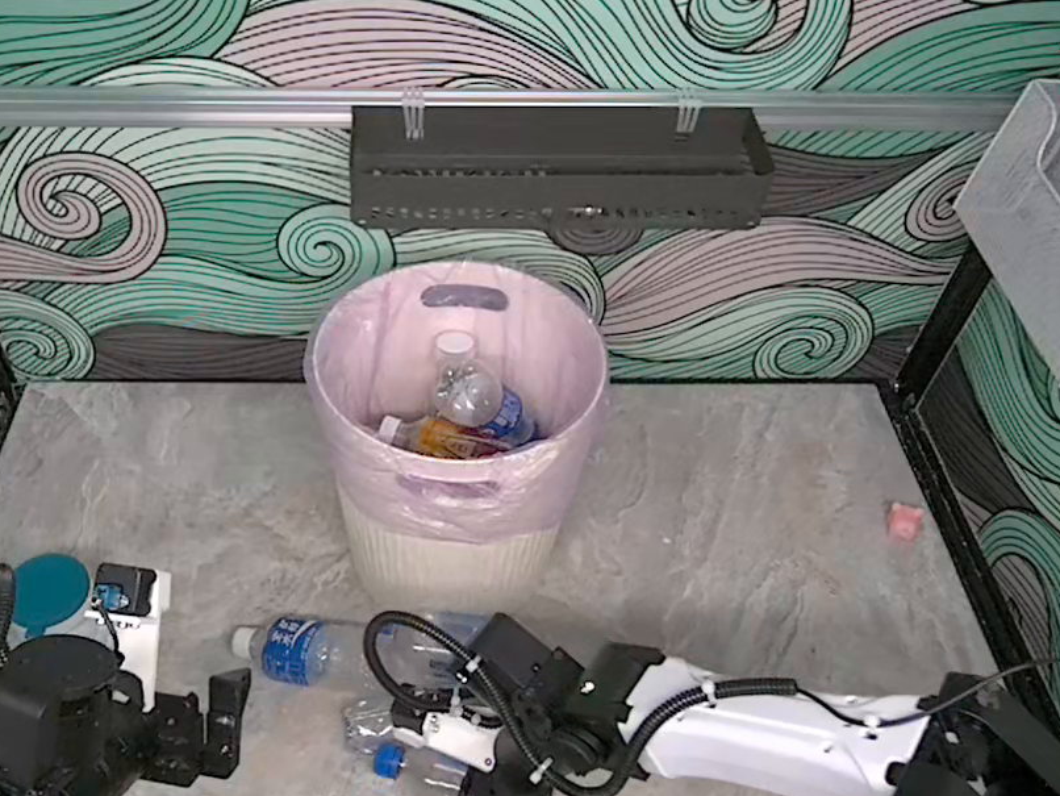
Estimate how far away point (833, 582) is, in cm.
104.6
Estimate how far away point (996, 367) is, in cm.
111.0
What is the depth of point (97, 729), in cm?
52.7
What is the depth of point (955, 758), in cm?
49.7
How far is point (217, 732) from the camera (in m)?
0.64
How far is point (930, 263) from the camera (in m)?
1.14
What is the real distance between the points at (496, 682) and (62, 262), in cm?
76.9
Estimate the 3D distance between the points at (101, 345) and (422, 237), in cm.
44.6
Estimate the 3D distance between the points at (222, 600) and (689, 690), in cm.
58.4
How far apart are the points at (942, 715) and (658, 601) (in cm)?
54.5
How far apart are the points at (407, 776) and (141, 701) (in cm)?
33.2
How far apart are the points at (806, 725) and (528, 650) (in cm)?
21.4
